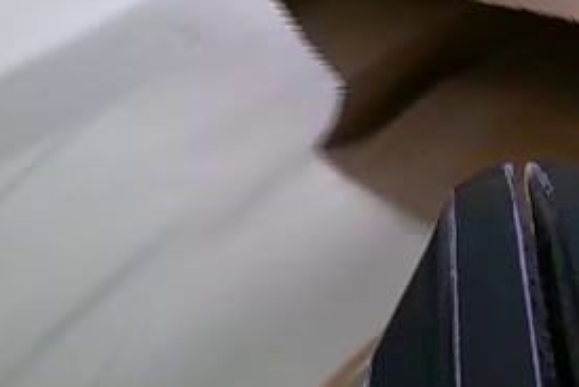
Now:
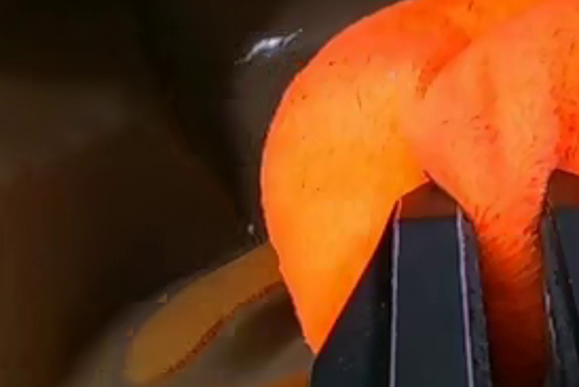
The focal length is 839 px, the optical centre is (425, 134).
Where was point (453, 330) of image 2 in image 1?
on the gripper
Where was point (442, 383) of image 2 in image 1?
on the gripper
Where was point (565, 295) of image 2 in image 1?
on the gripper
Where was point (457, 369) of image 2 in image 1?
on the gripper
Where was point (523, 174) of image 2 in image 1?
moved
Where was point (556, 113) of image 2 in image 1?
moved
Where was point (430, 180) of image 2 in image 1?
moved
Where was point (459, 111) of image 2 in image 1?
moved
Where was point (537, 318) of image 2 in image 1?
on the gripper
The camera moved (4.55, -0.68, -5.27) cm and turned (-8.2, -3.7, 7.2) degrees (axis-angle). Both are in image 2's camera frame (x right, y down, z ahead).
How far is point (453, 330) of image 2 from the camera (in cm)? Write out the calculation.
In image 1: it moves with the camera, so can't triangulate
Estimated depth ≈ 6.9 cm
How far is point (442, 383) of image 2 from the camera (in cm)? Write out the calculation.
In image 1: it moves with the camera, so can't triangulate
Estimated depth ≈ 6.5 cm
